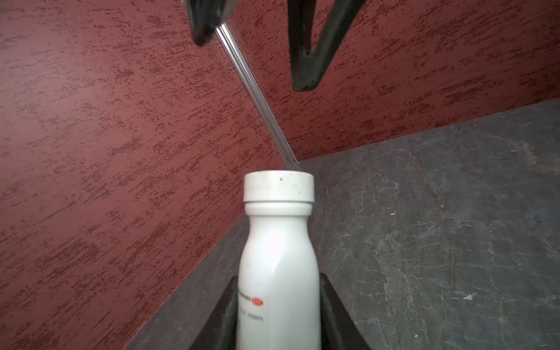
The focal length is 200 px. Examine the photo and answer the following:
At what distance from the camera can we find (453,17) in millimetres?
398

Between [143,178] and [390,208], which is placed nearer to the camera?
[390,208]

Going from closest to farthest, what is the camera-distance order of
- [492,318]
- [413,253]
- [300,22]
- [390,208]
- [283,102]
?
[300,22]
[492,318]
[413,253]
[390,208]
[283,102]

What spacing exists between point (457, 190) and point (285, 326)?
13.72 inches

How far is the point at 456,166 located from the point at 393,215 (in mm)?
137

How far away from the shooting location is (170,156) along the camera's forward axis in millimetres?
527

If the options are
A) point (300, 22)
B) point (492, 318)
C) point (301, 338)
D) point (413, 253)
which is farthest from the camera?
point (413, 253)

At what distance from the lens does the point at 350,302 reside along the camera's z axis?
24.5 centimetres

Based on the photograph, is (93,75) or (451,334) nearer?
(451,334)

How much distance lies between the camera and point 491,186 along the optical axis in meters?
0.272

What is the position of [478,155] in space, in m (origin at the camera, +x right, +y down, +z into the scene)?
(0.333, -0.028, 0.327)

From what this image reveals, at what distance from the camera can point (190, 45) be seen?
0.607 m

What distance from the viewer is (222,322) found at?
0.219 feet

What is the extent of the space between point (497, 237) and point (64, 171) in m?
0.690

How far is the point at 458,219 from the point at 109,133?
2.161 ft

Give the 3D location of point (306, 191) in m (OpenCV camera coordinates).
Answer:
(0.012, 0.007, 0.081)

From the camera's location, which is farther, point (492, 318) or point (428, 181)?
point (428, 181)

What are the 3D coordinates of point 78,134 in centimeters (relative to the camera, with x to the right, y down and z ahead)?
(-41.4, -7.7, 40.7)

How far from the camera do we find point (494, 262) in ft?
0.667

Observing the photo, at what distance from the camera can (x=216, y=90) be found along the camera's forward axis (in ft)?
2.146

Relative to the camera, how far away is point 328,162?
608 millimetres

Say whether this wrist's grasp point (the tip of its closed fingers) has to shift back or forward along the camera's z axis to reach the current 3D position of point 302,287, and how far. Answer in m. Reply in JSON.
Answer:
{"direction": "back", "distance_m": 0.020}

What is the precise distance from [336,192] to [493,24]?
42.1 centimetres

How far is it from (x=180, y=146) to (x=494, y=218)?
62.9cm

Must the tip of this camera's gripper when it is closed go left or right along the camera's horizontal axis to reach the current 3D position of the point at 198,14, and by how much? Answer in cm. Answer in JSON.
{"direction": "left", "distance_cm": 2.5}

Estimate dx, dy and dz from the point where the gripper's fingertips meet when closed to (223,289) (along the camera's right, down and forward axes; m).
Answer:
(-0.105, 0.161, 0.293)

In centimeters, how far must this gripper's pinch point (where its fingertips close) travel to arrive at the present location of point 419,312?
19.9
